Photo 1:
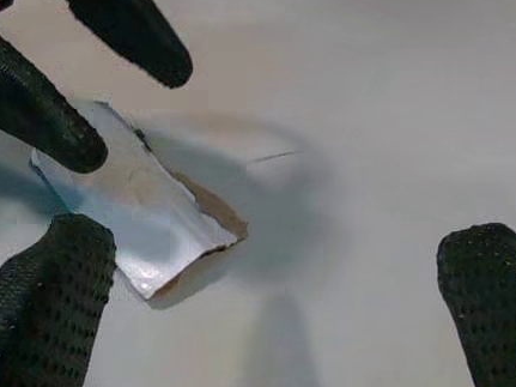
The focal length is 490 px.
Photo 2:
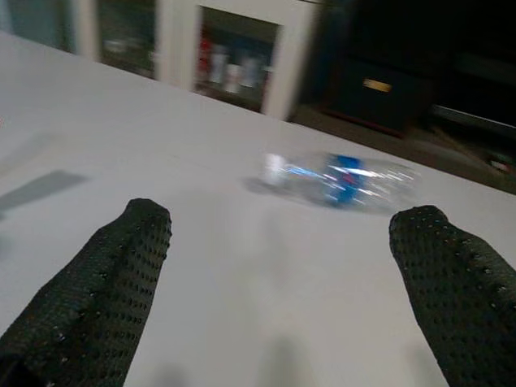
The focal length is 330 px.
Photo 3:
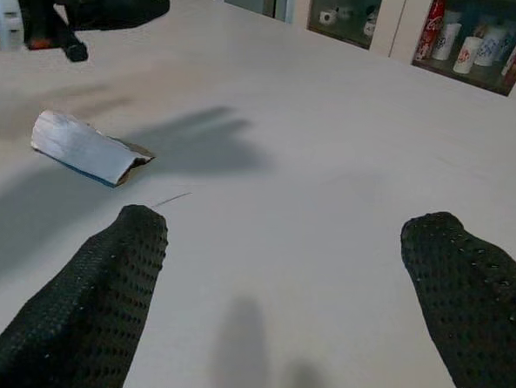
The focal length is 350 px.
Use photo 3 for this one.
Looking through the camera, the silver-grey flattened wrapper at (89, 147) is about 28 cm away.
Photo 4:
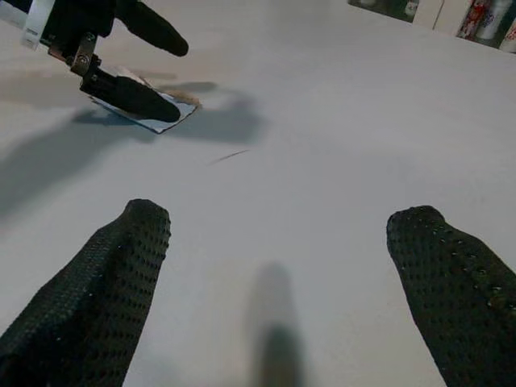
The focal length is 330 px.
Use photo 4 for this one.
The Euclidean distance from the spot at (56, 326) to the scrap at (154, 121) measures 23 cm.
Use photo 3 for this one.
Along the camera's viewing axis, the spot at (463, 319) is 7 cm out.
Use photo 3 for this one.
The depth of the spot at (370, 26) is 101 cm.
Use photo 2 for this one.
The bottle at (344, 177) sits 33 cm from the camera.
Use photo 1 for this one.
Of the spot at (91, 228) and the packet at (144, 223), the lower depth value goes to the spot at (91, 228).
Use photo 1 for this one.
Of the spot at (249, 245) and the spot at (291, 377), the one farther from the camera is the spot at (249, 245).
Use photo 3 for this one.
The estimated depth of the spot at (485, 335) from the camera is 7 cm.
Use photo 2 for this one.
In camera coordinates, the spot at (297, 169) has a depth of 33 cm.
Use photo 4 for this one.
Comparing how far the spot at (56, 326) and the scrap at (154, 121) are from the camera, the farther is the scrap at (154, 121).
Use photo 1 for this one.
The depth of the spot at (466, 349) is 9 cm.
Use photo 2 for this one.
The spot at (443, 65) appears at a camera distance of 81 cm.
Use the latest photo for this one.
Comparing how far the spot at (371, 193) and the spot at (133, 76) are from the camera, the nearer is the spot at (371, 193).
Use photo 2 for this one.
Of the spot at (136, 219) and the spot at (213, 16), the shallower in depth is the spot at (136, 219).
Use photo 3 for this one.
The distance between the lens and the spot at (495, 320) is 6 cm.
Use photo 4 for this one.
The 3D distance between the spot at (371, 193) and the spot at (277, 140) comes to 8 cm.
